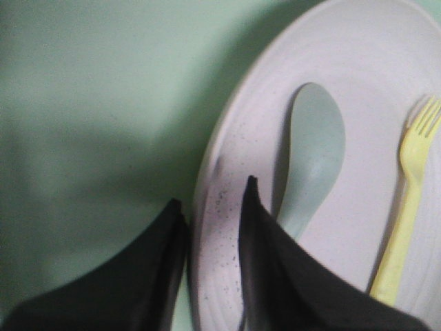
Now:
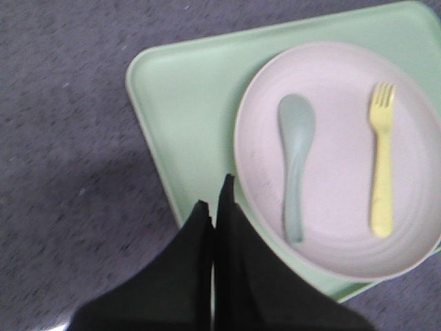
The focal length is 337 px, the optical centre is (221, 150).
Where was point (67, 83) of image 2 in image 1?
out of view
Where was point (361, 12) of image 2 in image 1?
out of view
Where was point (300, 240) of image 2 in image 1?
out of view
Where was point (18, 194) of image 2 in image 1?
out of view
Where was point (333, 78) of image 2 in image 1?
[377, 70]
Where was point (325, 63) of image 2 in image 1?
[380, 40]
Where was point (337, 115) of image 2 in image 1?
[364, 136]
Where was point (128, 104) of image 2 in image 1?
out of view
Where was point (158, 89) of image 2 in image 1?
out of view
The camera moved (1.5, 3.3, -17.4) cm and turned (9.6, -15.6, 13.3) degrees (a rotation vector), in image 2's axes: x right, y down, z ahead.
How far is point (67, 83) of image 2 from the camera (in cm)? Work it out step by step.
In image 1: out of view, so can't triangulate
Depth ≈ 28.2 cm
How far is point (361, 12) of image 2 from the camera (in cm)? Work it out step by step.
In image 1: out of view, so can't triangulate
Depth ≈ 37.8 cm
